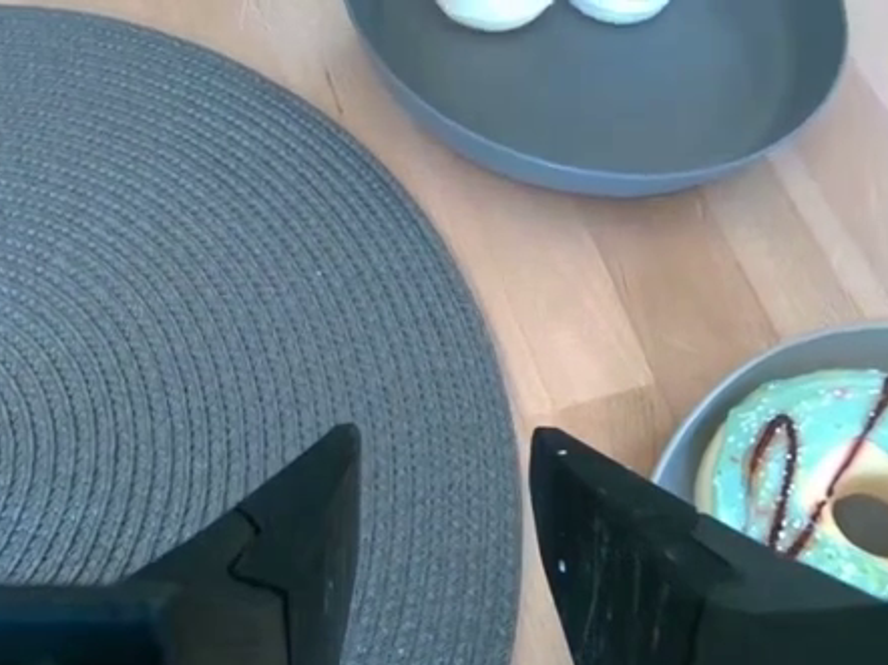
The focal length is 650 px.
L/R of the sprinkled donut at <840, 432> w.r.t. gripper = Right
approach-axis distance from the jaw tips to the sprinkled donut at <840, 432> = 0.052 meters
